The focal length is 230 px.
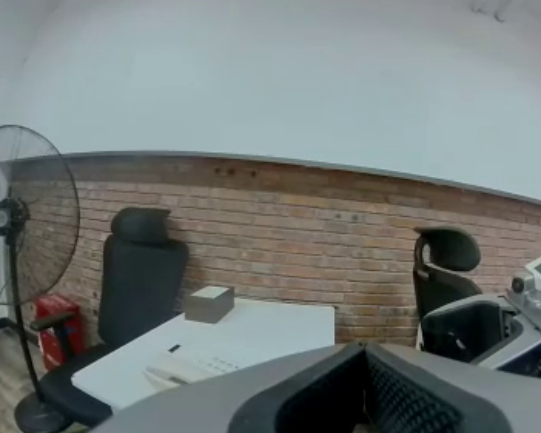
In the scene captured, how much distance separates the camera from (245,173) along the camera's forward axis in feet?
4.088

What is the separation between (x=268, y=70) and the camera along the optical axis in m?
1.119

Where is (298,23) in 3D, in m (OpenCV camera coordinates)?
(0.069, -1.061, 1.109)

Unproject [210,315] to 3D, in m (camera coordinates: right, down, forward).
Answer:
(-0.236, 0.356, 0.865)

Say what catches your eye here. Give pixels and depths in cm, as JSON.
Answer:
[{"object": "telephone", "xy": [184, 369], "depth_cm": 43.3}, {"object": "table", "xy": [265, 332], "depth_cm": 81.1}]

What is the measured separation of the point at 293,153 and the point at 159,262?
0.832 metres

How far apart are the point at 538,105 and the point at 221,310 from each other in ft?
7.144

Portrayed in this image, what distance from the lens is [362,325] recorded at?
1.065 metres

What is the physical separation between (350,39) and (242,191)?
39.24 inches

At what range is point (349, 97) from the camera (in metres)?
1.026

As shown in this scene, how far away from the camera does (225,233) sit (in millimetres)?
1246

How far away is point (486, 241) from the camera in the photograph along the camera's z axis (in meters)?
0.932

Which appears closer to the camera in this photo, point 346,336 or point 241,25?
point 346,336

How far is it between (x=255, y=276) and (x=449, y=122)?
4.246 ft

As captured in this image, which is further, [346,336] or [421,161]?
[346,336]

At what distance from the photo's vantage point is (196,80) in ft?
3.945

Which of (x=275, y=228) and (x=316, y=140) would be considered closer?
(x=316, y=140)

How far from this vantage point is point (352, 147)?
3.322 ft
